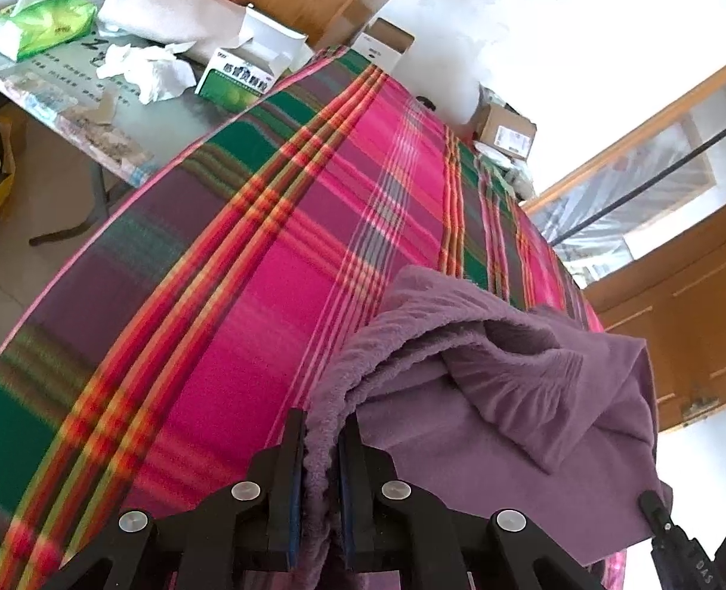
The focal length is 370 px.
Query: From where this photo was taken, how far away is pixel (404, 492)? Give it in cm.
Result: 7.7
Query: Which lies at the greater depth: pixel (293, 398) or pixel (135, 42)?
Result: pixel (135, 42)
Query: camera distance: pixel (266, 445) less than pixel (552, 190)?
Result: yes
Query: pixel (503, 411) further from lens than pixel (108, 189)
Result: no
